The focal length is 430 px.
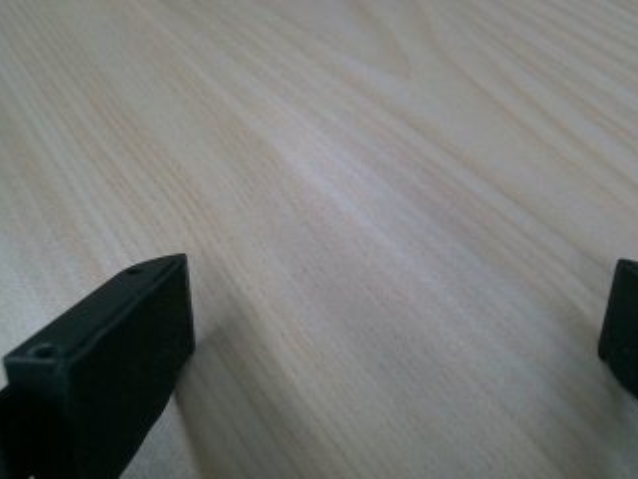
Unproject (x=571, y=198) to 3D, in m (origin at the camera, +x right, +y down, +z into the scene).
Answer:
(0.068, -0.011, 0.111)

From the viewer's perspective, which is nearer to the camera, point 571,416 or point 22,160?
point 571,416

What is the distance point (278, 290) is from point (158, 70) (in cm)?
8.7

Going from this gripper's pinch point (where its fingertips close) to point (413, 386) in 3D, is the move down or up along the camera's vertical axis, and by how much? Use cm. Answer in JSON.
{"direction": "down", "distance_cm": 2.5}

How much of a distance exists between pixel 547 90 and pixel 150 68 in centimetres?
12.6

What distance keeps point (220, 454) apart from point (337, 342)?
3.3cm

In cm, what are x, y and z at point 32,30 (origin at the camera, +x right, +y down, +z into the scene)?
(-9.9, -7.3, 15.8)

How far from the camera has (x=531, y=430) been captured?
0.087 metres

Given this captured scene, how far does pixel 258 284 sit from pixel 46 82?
0.334 feet

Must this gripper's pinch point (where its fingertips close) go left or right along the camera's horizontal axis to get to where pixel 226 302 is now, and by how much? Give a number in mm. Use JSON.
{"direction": "left", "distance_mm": 39}

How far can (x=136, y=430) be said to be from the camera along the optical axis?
0.067 m

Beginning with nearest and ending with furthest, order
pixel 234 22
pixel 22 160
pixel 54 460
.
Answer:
pixel 54 460 → pixel 22 160 → pixel 234 22

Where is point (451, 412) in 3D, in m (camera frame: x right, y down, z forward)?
(0.028, 0.037, 0.090)

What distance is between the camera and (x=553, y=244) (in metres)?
0.106

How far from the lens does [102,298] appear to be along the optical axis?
0.067m

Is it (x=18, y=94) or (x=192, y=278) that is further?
(x=18, y=94)

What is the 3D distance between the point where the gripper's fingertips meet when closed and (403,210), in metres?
0.015

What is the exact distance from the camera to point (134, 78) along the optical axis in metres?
0.143

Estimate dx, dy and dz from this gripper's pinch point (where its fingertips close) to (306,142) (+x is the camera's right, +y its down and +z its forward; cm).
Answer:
(-2.1, -3.4, 1.4)

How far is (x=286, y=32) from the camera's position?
0.486 ft

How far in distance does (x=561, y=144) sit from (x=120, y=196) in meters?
0.124

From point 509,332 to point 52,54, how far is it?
0.166m

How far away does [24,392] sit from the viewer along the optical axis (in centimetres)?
5.2

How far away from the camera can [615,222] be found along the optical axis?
0.107m

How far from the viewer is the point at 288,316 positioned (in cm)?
10.3

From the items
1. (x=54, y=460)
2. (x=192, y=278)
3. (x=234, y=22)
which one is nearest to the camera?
(x=54, y=460)
